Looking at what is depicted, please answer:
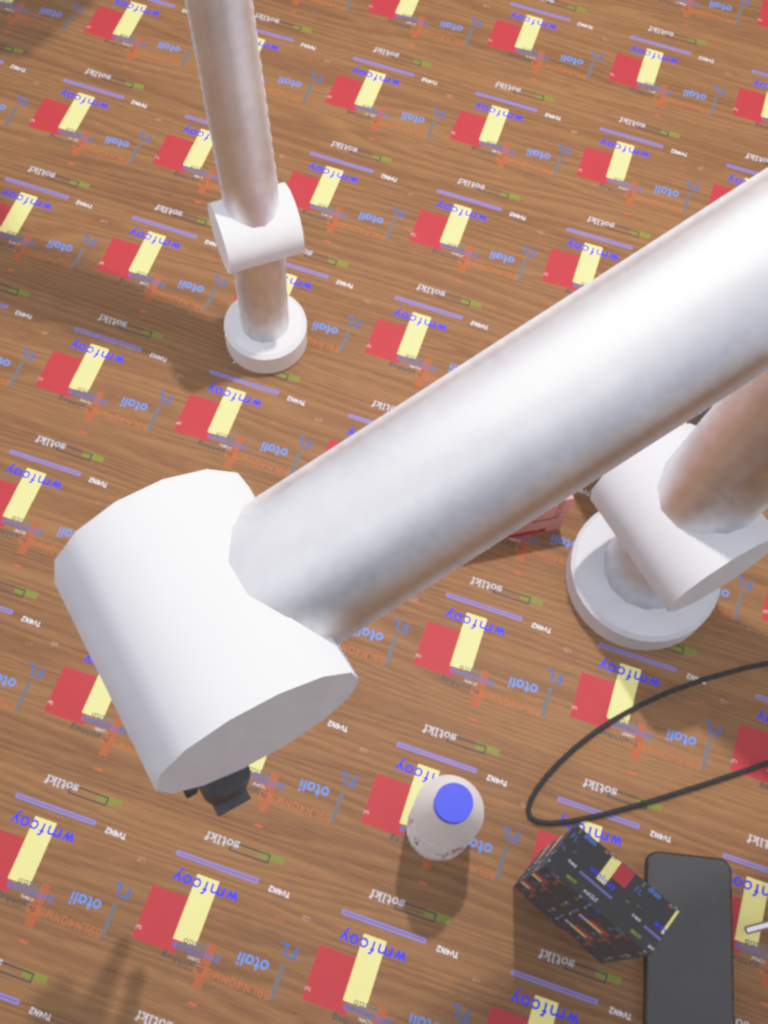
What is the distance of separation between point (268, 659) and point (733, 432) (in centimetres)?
45.2

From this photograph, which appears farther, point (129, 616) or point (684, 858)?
point (684, 858)

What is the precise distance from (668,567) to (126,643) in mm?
530

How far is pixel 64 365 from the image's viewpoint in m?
1.18

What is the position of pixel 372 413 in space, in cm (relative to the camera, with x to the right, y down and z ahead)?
(-1.2, -10.0, 116.8)

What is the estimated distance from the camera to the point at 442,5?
4.574 feet

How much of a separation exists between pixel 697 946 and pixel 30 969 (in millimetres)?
558

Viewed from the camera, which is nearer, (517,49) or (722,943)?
(722,943)

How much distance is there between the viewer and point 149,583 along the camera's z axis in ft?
1.71

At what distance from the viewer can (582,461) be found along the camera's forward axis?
530 millimetres

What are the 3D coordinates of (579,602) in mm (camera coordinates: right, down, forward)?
(183, 85, 1072)

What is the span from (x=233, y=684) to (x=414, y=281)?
2.645 feet

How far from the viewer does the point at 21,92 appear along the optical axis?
1313 mm

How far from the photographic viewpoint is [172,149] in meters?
1.29

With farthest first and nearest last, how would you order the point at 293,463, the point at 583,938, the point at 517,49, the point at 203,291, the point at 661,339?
the point at 517,49, the point at 203,291, the point at 293,463, the point at 583,938, the point at 661,339

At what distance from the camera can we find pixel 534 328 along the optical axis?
1.772 feet

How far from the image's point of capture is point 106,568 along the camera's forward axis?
529 millimetres
